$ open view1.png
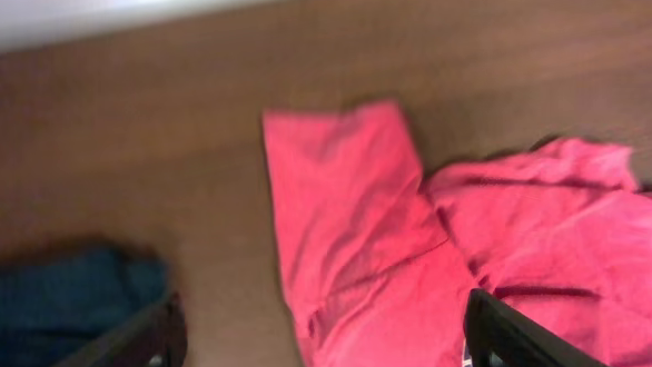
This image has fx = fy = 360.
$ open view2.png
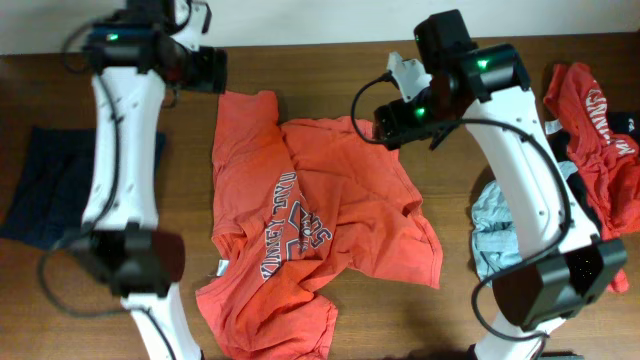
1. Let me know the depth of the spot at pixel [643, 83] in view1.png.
35.9 centimetres
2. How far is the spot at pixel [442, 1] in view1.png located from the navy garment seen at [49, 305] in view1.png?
45.8 centimetres
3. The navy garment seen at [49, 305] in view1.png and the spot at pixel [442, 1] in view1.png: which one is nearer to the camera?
The navy garment seen at [49, 305] in view1.png
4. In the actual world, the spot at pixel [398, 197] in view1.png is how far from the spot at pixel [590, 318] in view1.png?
20.6 centimetres
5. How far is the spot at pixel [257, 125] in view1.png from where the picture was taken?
34.9 centimetres
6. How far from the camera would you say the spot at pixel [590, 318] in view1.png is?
32.6 centimetres
